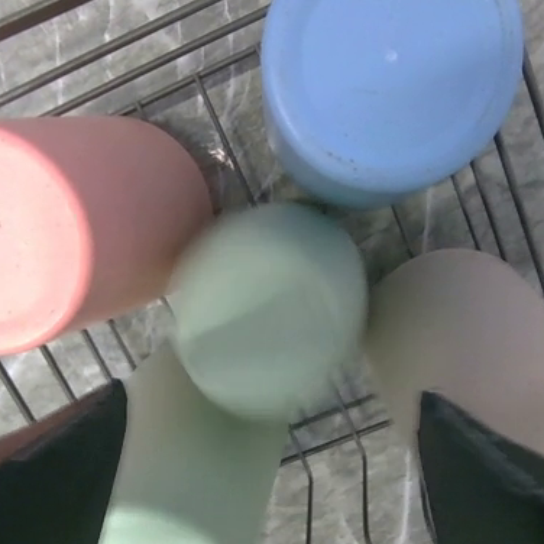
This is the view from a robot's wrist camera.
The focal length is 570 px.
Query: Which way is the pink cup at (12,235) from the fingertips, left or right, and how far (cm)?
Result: Should be 6.7 cm left.
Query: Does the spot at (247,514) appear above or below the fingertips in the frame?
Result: In the frame, the spot at (247,514) is below the fingertips.
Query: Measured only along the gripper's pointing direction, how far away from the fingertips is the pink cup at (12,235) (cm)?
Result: Something like 2.9 cm.
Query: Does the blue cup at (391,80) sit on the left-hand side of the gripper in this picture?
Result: no
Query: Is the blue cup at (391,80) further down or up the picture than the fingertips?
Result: In the picture, the blue cup at (391,80) appears further up.
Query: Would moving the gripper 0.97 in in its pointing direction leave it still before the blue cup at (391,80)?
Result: yes
